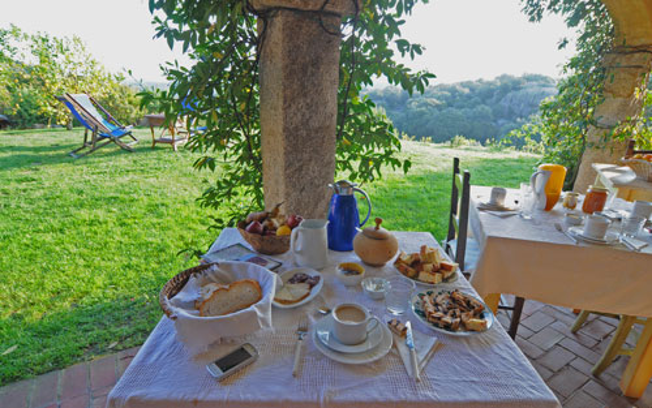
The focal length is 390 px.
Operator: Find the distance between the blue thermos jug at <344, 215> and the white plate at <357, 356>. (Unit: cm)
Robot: 57 centimeters
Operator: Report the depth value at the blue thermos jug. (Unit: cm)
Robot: 132 centimeters
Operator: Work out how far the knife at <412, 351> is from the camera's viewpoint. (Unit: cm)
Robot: 84 centimeters
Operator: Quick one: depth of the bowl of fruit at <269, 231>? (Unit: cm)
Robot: 130 centimeters
